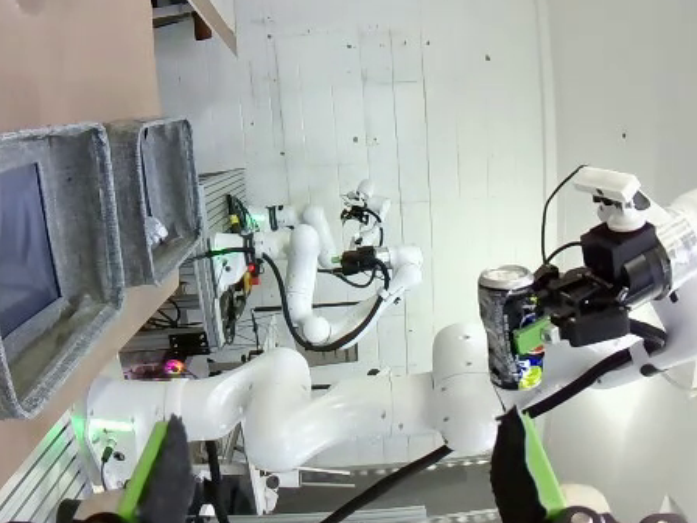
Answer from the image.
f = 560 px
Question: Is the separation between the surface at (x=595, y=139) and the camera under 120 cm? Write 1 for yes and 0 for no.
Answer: 0

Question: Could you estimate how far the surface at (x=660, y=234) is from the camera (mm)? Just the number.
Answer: 508

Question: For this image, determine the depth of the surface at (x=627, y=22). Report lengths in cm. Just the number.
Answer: 229.7

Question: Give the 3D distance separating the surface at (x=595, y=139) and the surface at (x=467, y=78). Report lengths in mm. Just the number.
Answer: 947

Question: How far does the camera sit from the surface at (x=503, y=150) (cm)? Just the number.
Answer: 352.3

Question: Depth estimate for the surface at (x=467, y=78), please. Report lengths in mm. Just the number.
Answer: 3401

